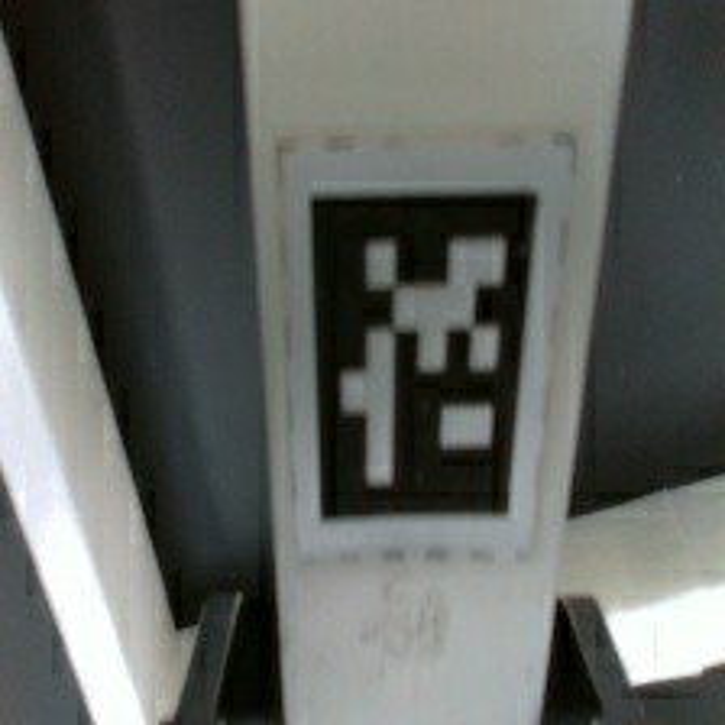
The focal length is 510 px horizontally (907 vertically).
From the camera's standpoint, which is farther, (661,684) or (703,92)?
(661,684)

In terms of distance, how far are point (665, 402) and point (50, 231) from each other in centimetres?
21.8

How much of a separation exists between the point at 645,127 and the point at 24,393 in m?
0.203

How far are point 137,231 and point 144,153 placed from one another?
0.016 meters

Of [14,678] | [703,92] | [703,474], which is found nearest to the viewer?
[703,92]

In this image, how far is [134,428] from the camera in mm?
200

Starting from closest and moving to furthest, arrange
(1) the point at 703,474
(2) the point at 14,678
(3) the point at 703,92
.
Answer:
(3) the point at 703,92, (1) the point at 703,474, (2) the point at 14,678

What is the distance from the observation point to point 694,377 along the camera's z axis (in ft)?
0.597

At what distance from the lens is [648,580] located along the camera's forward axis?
0.583 ft

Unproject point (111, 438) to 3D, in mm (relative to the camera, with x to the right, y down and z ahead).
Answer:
(-97, 17, 195)

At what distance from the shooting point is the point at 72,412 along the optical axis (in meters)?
0.179

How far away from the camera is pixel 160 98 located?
0.168m

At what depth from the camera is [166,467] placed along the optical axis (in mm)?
204

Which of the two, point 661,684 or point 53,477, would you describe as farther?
point 661,684

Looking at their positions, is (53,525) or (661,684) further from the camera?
(661,684)

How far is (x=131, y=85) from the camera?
16.7cm

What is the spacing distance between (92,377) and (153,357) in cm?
2.2

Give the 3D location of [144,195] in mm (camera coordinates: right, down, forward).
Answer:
(-77, -31, 176)

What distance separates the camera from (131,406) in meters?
0.198

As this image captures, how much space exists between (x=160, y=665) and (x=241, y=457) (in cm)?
6.1

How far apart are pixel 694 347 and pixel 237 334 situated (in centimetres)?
16.2

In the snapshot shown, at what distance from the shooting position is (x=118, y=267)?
0.184 meters

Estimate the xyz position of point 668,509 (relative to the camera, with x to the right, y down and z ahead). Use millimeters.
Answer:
(111, 32, 189)
